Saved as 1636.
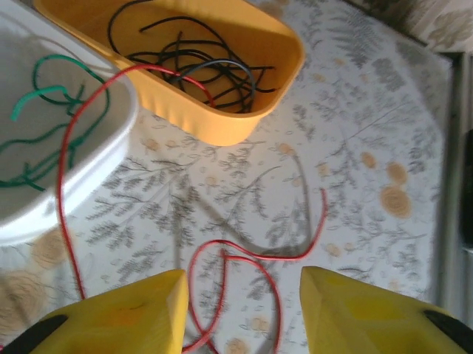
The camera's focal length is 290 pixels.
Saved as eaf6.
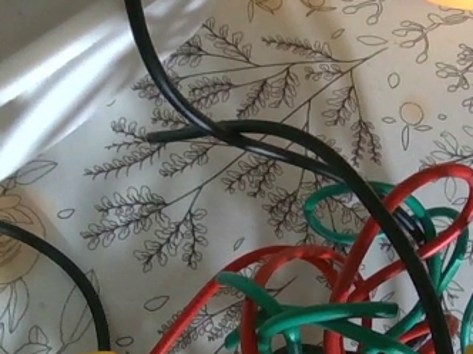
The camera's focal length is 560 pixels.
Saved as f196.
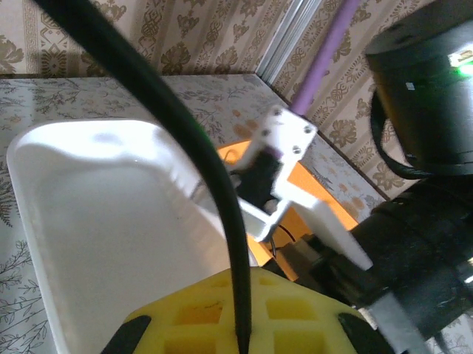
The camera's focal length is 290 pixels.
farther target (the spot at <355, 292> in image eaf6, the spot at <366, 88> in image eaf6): The spot at <366, 88> in image eaf6
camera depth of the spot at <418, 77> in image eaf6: 19.6 cm
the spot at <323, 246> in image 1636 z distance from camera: 27.4 cm
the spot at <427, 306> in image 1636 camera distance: 6.5 cm
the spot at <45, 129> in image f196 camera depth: 27.0 cm
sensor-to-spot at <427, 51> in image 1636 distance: 49.3 cm
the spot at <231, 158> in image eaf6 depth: 17.7 cm
